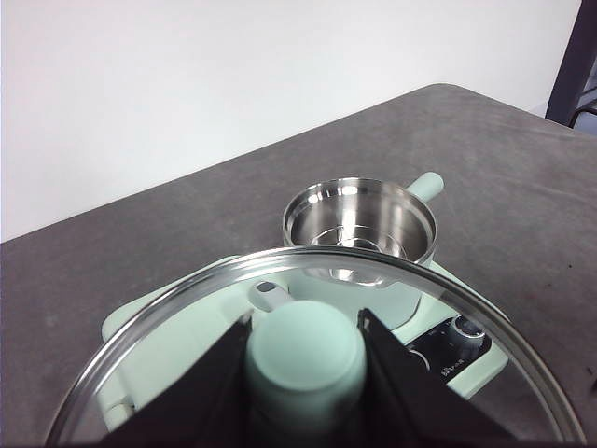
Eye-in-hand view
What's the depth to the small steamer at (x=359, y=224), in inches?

Around 19.3 inches.

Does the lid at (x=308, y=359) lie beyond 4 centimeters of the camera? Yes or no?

Yes.

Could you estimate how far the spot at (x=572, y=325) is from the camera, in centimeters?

Around 49.5 centimeters.

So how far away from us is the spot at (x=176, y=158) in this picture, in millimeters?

Around 733 millimeters.

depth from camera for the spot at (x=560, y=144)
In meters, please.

Around 0.810 meters.

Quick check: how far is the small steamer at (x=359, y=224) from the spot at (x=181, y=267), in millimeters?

Around 256 millimeters.

